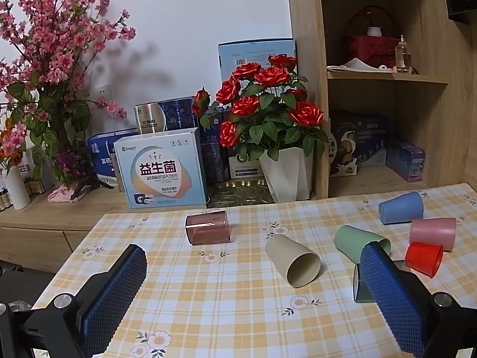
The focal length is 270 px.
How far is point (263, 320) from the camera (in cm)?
37.5
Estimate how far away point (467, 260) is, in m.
0.400
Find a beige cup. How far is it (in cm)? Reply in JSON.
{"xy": [292, 260], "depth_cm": 41.8}
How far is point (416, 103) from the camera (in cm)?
80.7
